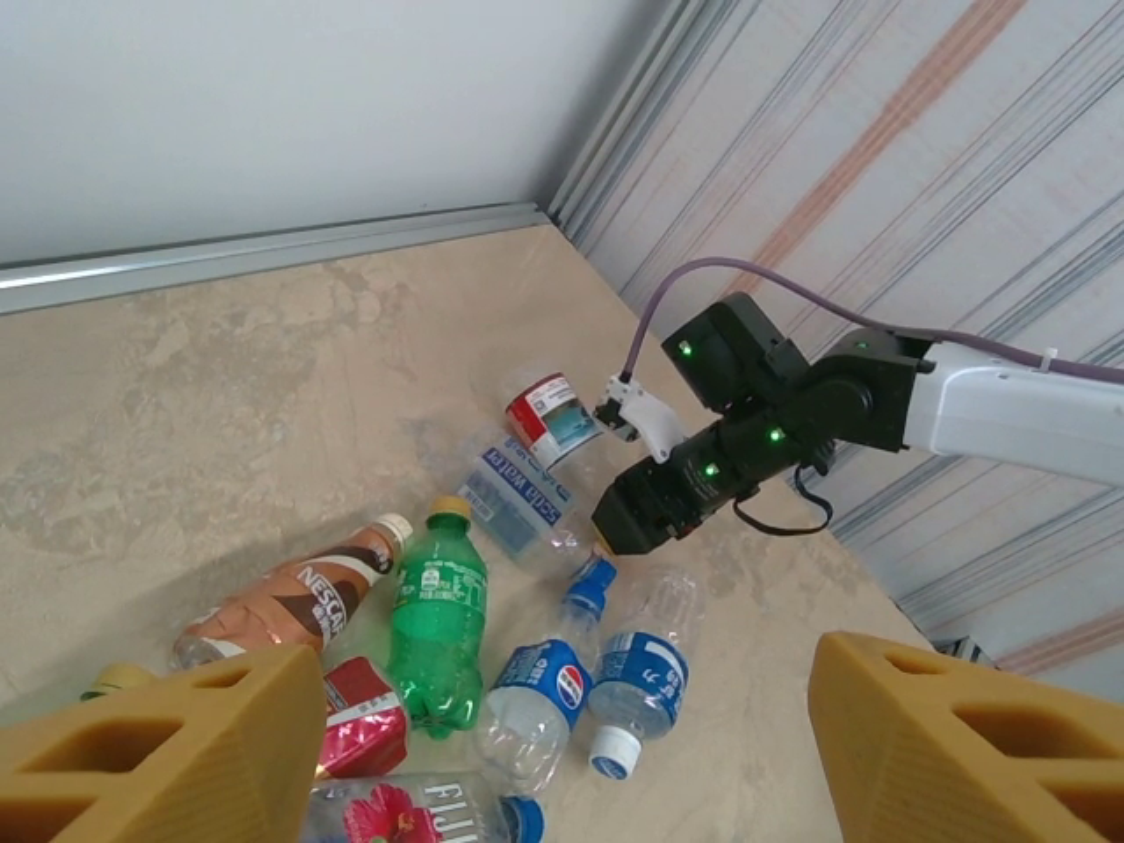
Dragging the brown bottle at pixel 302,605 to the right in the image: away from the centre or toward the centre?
Toward the centre.

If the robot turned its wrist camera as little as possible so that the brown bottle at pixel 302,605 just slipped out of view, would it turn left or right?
Right.

